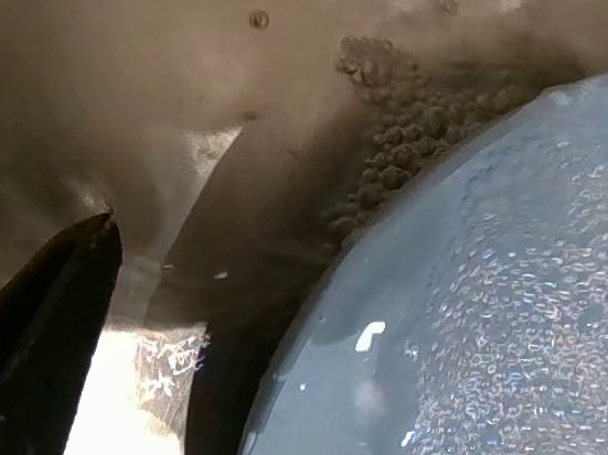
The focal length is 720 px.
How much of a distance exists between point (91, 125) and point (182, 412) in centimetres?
6.4

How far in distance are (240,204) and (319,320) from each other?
3.2 centimetres

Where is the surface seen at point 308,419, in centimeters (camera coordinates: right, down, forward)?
(0.1, 4.0, 14.8)

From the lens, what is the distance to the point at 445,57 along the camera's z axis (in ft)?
0.54

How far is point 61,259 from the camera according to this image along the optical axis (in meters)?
0.10

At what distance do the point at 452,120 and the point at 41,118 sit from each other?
3.48 inches

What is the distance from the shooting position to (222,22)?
0.473 ft

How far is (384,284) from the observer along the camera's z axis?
143 mm

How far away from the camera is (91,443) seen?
0.15m

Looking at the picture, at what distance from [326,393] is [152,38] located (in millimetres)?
78

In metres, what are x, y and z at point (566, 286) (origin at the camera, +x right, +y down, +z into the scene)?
(0.056, 0.013, 0.152)

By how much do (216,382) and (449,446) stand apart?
0.06 m

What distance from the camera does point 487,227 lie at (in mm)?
144

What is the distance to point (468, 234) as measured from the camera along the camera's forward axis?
14.4 cm

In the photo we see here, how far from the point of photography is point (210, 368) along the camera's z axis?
0.16 metres

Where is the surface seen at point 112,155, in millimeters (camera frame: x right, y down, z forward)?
(-37, -13, 141)

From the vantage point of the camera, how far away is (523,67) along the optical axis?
6.71 inches

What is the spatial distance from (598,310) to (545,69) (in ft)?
0.19

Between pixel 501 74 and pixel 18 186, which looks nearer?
pixel 18 186
